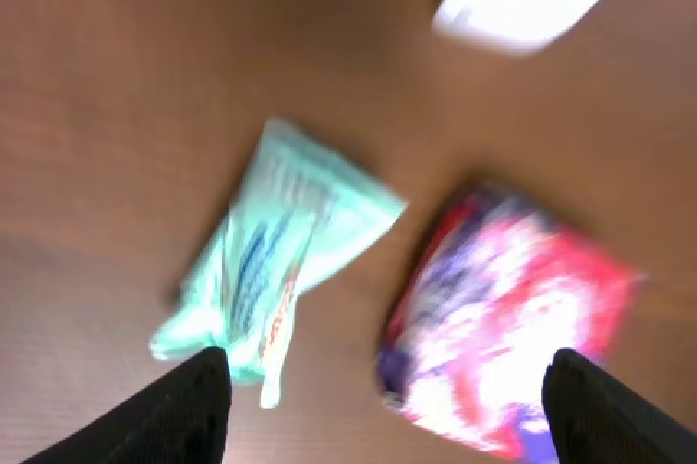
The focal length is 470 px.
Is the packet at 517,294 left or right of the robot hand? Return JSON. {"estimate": "right"}
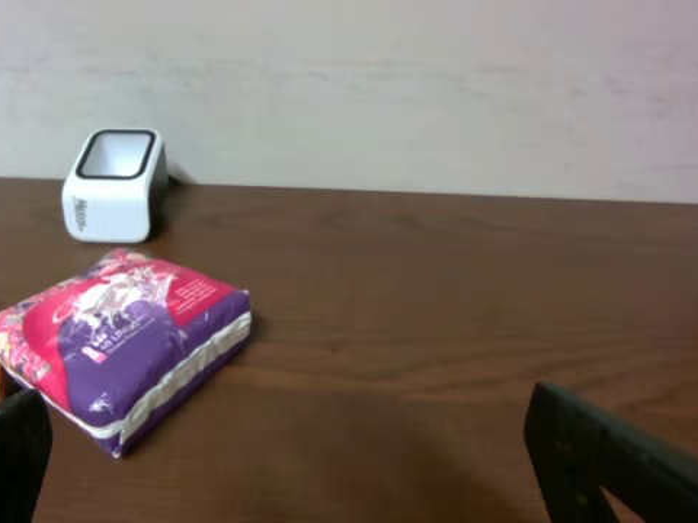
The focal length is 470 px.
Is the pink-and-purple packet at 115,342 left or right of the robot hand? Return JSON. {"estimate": "left"}
